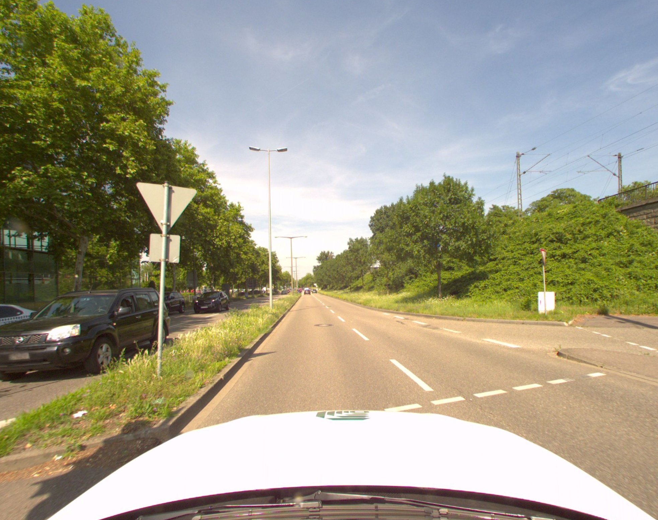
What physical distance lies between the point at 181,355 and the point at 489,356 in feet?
19.6

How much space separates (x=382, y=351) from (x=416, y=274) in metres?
32.0

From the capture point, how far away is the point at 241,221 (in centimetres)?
5019

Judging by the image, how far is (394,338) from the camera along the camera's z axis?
9258 millimetres

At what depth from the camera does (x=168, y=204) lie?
5157 mm

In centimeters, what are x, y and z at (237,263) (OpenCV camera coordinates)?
(-1498, 66, 5446)

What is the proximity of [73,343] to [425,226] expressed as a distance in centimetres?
1850

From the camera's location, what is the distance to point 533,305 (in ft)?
50.3

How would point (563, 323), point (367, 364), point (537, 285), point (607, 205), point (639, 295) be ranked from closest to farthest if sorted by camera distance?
point (367, 364), point (563, 323), point (639, 295), point (537, 285), point (607, 205)

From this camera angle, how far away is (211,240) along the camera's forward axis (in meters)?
33.6

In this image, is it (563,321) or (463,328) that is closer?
(463,328)

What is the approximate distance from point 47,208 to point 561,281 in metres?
28.8

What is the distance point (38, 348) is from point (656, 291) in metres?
21.6

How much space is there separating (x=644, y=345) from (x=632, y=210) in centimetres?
2012

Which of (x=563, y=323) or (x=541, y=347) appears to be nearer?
(x=541, y=347)

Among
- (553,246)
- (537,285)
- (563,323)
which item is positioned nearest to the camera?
(563,323)

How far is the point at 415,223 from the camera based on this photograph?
2144cm

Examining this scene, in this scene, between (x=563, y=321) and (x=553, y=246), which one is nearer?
(x=563, y=321)

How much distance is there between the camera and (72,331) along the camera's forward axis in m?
5.87

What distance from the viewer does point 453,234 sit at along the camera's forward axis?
20055 mm

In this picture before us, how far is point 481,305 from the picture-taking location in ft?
57.4

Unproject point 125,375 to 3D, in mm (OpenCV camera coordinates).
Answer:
(-2806, 1586, 4470)

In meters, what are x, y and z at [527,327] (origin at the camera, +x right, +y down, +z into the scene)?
(7.19, 2.40, 11.41)
